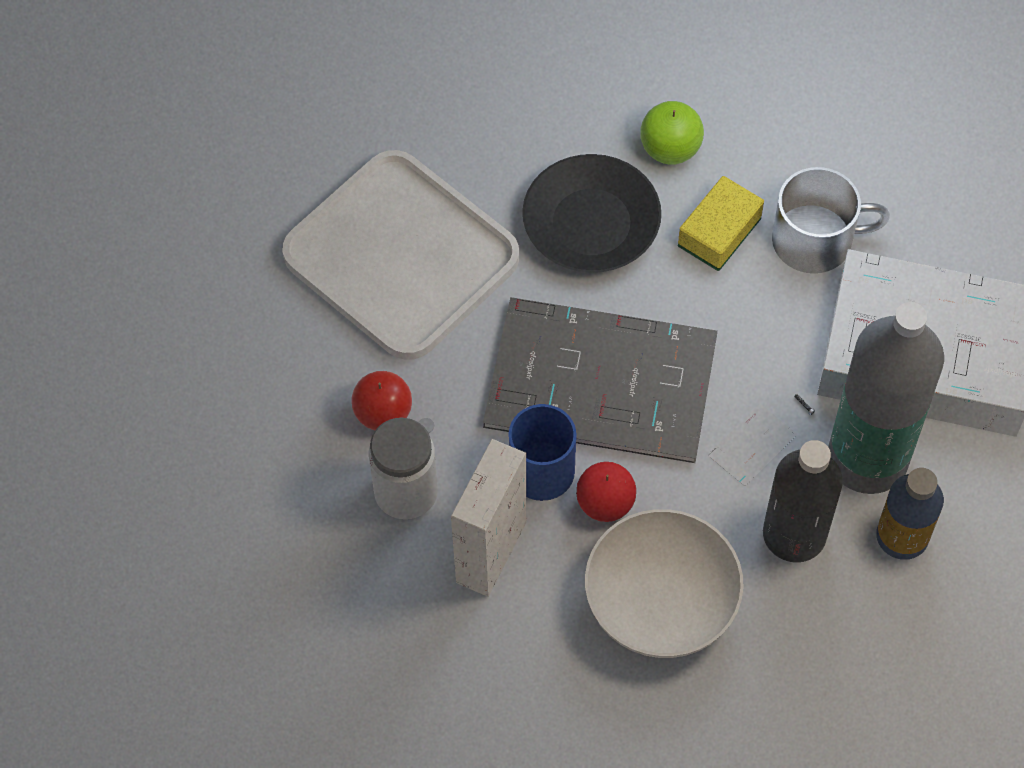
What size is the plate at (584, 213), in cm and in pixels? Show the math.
Physical size ≈ 15.6 cm
Edge pixels: (523, 213), (661, 213)
Size in pixels = 661 − 523 = 138 px
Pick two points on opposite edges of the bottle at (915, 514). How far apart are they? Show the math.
Physical size ≈ 5.4 cm
Edge pixels: (885, 504), (936, 521)
Size in pixels = √((936 − 885)² + (521 − 504)²) = 54 px
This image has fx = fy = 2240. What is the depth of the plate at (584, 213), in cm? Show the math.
Depth = focal length × physical size ÷ size in pixels = 2240 × 15.6 ÷ 138 = 253.2 cm
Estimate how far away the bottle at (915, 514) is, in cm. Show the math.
Depth = focal length × physical size ÷ size in pixels = 2240 × 5.4 ÷ 54 = 224.0 cm
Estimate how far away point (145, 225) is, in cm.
255.5
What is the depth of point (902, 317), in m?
2.14
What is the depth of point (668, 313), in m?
2.50
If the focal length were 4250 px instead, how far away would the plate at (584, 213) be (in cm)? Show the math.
Depth = focal length × physical size ÷ size in pixels = 4250 × 15.6 ÷ 138 = 480.4 cm
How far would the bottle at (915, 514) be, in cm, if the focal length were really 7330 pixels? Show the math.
Depth = focal length × physical size ÷ size in pixels = 7330 × 5.4 ÷ 54 = 733.0 cm
